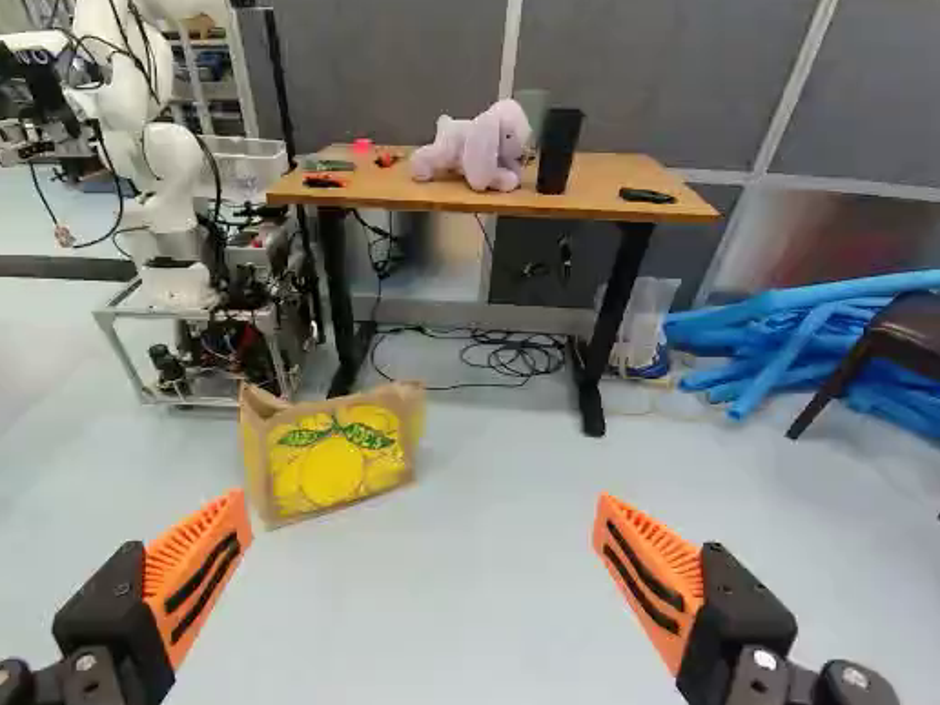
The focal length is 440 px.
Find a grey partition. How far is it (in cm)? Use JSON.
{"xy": [660, 66], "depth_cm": 127.6}
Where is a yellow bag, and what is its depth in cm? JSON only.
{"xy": [341, 467], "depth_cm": 117.4}
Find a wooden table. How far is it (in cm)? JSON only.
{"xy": [605, 206], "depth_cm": 101.0}
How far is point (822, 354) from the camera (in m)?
1.514
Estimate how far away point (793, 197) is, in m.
1.431
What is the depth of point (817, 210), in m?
1.444
